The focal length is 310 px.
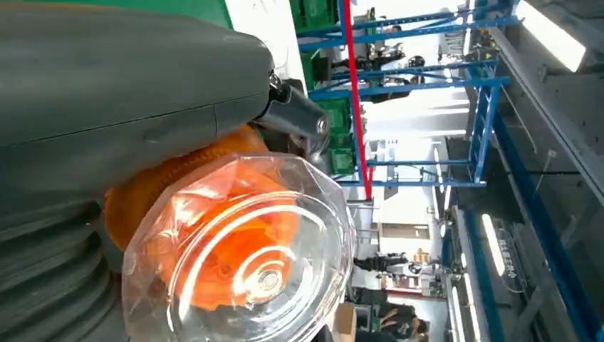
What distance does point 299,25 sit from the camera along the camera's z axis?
108.05 inches

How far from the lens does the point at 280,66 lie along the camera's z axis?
126.4 cm

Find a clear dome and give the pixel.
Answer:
(241,264)
